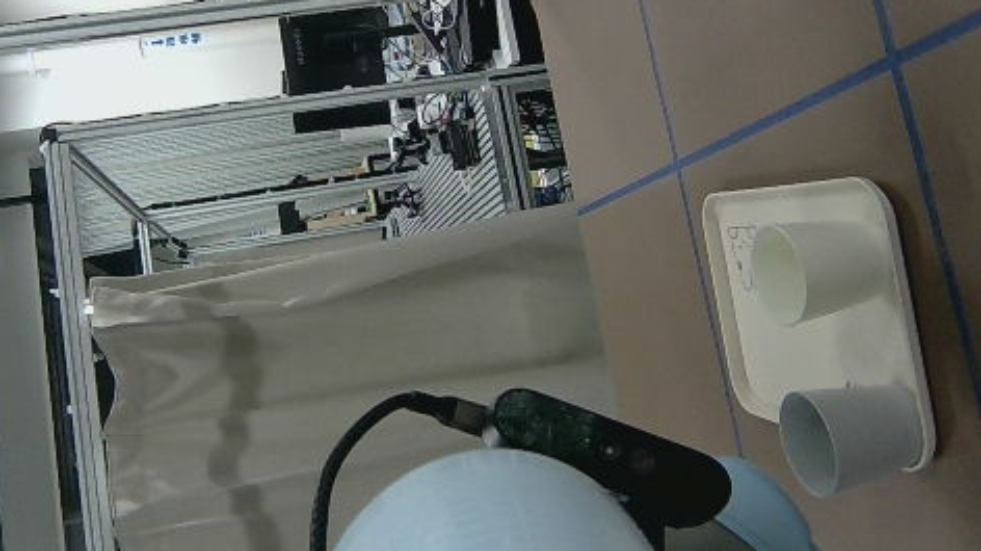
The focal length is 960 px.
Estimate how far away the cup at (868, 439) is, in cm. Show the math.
Actual size ~ 9.8 cm
Edge pixels: (783, 444), (922, 437)
Size in the image = sqrt((922 - 783)**2 + (444 - 437)**2) = 139 px
Distance from the camera = focal length * actual size / size in the image = 960 * 9.8 / 139 = 67.7 cm
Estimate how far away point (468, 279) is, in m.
1.996
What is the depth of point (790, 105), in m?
0.821
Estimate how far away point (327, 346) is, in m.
1.966
